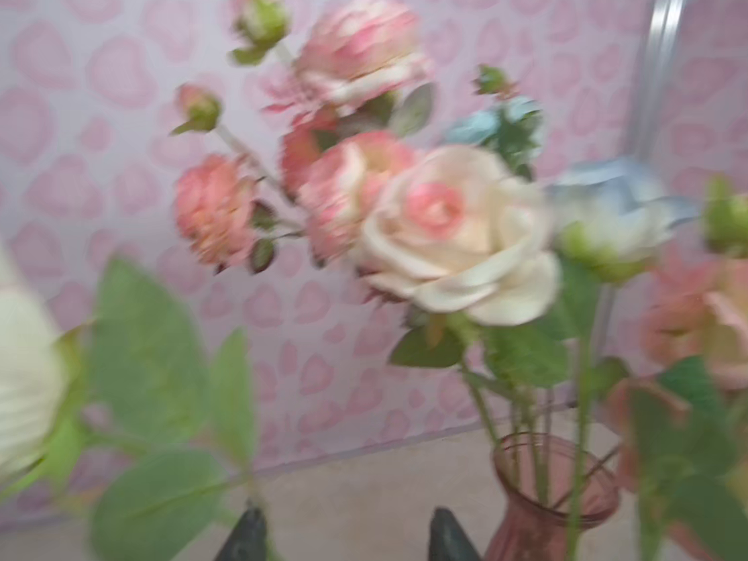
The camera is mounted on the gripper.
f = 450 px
1. For an observer opposite the camera and looking at it, does the pink rosebud at x=215, y=194 appear to the right of the pink vase at x=528, y=546?
(A) no (B) yes
(B) yes
2. Would a depth camera at this viewpoint give the pink rosebud at x=215, y=194 a greater depth reading than the bloom at x=456, y=230?
(A) yes (B) no
(A) yes
3. In a depth map coloured red for near and blue for far, would the bloom at x=456, y=230 be bluer than the pink vase at x=528, y=546?
(A) yes (B) no
(B) no
4. Seen from the camera, does reaching the pink rosebud at x=215, y=194 from its right put the hand between the bloom at x=456, y=230 and the pink rosebud at x=215, y=194?
(A) yes (B) no
(A) yes
5. Suppose the wrist-camera picture is spun 180 degrees. Of the pink vase at x=528, y=546 or the pink rosebud at x=215, y=194, which ends up closer to the image's bottom?
(A) the pink vase (B) the pink rosebud
(B) the pink rosebud
6. To lose sight of the pink vase at x=528, y=546 as quickly as possible by panning, which way should the camera go, left or right?
(A) left (B) right
(A) left
